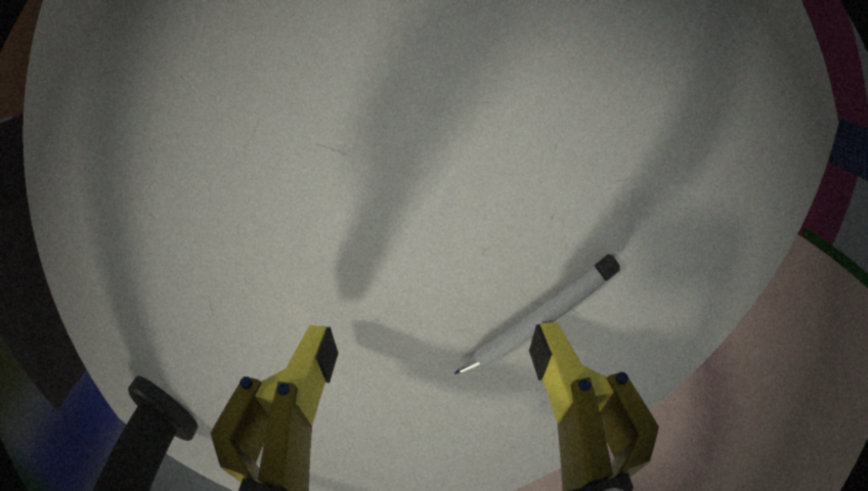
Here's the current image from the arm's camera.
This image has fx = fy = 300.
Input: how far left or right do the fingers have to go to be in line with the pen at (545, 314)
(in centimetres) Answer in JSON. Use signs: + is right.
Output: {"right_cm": 4.5}
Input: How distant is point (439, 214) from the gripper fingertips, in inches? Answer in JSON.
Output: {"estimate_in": 2.0}
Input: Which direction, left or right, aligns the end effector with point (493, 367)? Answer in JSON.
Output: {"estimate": "right"}
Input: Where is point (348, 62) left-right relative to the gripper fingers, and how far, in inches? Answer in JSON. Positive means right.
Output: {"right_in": -1.0}
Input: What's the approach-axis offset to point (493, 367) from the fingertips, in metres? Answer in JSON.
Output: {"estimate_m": 0.011}
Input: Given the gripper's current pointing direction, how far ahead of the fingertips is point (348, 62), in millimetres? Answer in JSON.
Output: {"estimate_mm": 13}
